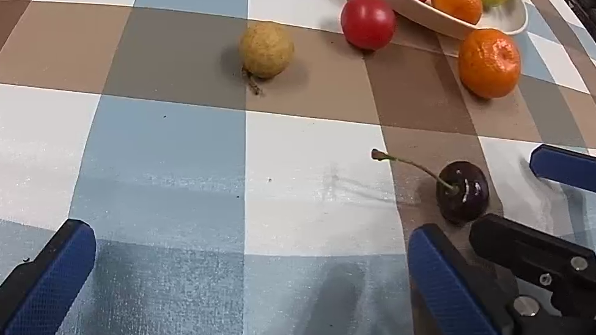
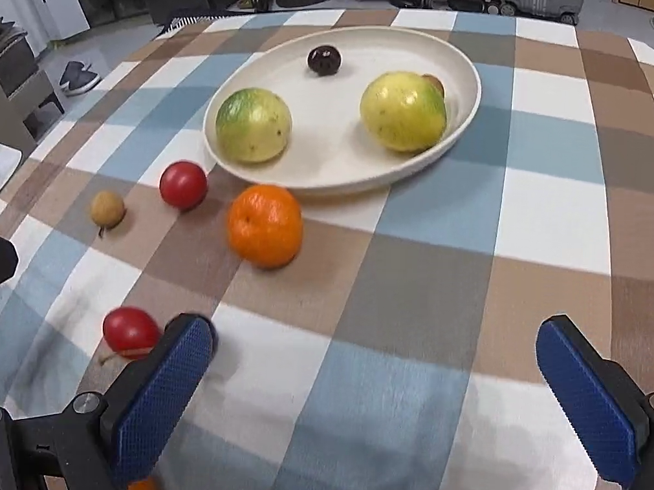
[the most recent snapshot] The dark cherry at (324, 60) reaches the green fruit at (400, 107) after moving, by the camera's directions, 55 mm to the right, 65 mm down and 93 mm back.
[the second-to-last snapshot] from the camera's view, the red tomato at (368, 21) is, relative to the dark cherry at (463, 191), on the left.
